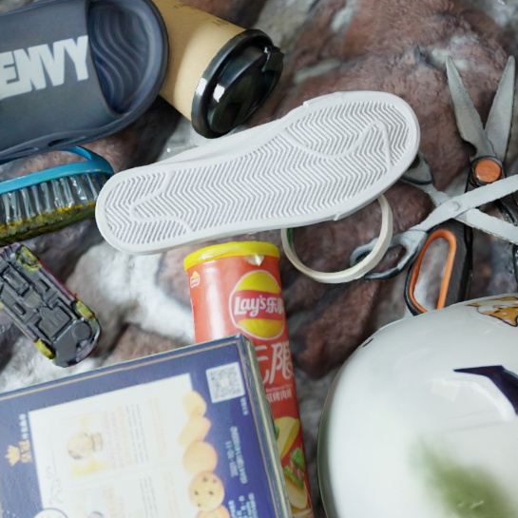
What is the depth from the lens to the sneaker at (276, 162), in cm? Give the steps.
Edges: (104, 239), (417, 118)
Real span across the view ≈ 25.1 cm
Apparent span = √((417 − 104)² + (239 − 118)²) = 336 px
Focal length ≈ 870 px
Depth = focal length × real span / apparent span = 870 × 25.1 / 336 = 65.0 cm
